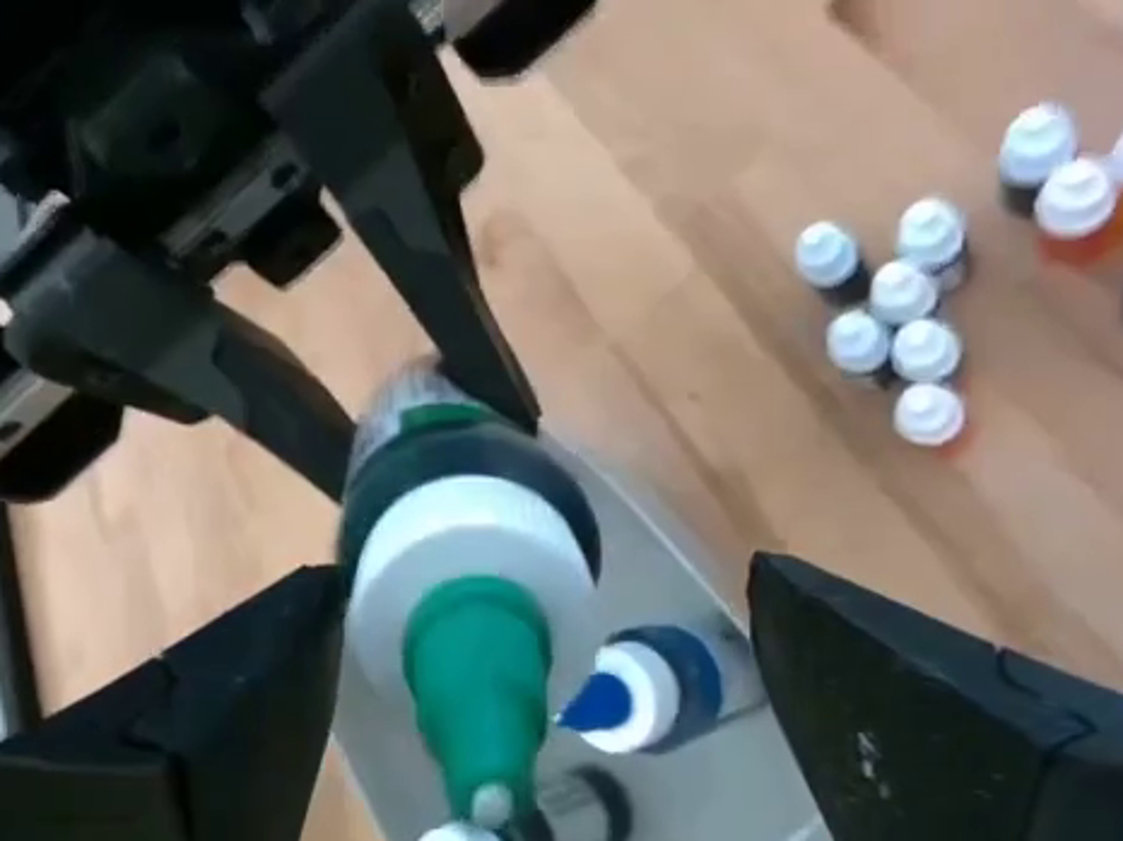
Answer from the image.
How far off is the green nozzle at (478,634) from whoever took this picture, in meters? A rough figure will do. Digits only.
0.07
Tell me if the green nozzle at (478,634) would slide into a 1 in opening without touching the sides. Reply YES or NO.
YES.
